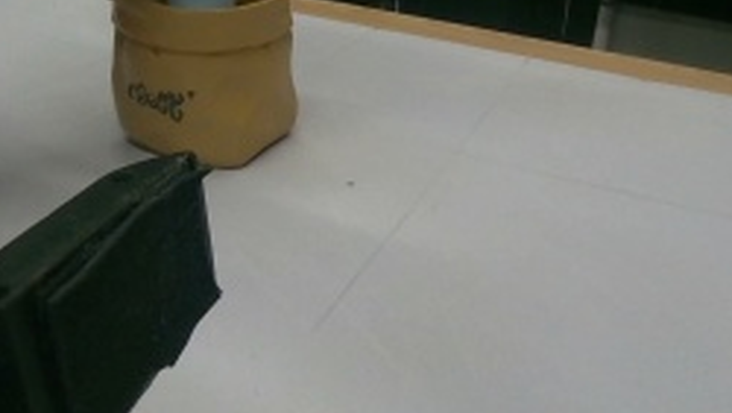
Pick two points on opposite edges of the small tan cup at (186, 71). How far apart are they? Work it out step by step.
Actual size ≈ 7.9 cm
Endpoints: (111, 77), (287, 65)
Size in the image = √((287 − 111)² + (77 − 65)²) = 176 px
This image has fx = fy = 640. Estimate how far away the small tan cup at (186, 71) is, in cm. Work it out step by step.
Distance = focal length × actual size / size in the image = 640 × 7.9 / 176 = 28.7 cm
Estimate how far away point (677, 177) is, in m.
0.32
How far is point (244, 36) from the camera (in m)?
0.27
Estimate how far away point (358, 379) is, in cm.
19.8
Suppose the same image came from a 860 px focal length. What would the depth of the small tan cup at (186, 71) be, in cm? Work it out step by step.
Distance = focal length × actual size / size in the image = 860 × 7.9 / 176 = 38.6 cm
